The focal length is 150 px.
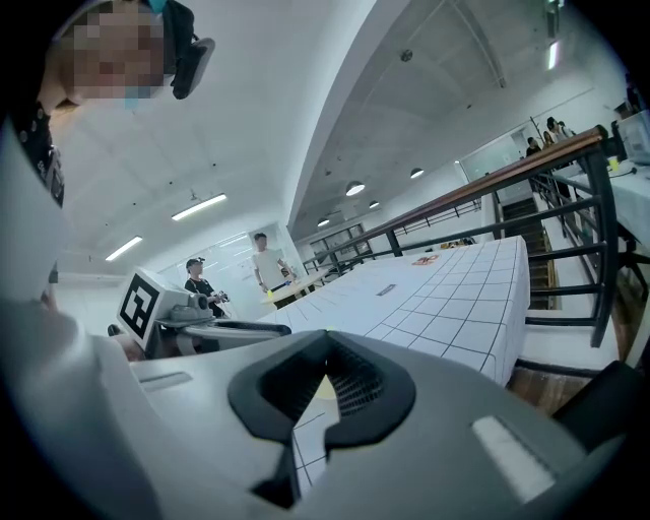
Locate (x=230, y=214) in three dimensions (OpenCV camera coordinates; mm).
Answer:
(-2546, -1099, 3580)

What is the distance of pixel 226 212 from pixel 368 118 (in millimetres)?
4200

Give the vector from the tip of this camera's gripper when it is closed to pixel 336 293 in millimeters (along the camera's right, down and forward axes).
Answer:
(57, 136, 678)

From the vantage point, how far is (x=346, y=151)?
3.715 m

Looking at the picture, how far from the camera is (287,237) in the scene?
4061mm

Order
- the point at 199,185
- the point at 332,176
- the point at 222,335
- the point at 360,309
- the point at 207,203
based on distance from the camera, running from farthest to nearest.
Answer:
the point at 332,176
the point at 199,185
the point at 207,203
the point at 360,309
the point at 222,335

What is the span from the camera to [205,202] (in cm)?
243.8

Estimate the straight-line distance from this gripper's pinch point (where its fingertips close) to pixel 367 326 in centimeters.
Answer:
31.8

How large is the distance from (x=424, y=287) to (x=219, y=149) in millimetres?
3754

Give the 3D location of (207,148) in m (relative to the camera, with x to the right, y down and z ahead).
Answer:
(-2.258, -2.044, 2.113)

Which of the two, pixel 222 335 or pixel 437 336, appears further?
pixel 437 336

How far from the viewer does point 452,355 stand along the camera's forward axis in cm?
17.0

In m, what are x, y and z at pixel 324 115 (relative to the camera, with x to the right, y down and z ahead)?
(-0.023, -1.289, 1.109)

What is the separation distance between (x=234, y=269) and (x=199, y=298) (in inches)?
162.75

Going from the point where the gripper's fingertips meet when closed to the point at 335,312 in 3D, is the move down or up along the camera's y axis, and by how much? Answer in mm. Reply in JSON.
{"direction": "down", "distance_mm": 155}

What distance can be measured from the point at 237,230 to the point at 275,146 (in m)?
2.283

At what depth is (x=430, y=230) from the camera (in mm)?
5361

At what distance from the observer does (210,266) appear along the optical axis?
3.421m

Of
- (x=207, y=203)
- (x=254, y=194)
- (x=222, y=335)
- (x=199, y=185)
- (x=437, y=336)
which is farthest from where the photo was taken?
(x=254, y=194)

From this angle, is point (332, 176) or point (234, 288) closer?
point (234, 288)

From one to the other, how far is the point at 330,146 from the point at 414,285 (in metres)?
4.007

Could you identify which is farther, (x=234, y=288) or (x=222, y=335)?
(x=234, y=288)

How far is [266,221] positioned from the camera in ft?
12.827

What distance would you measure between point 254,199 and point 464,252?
4408mm

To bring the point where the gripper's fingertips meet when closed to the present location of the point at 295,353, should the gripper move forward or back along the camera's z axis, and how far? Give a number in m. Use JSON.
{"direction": "back", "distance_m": 0.039}

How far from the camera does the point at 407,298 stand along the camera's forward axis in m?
0.411

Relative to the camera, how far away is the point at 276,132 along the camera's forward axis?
214.7 cm
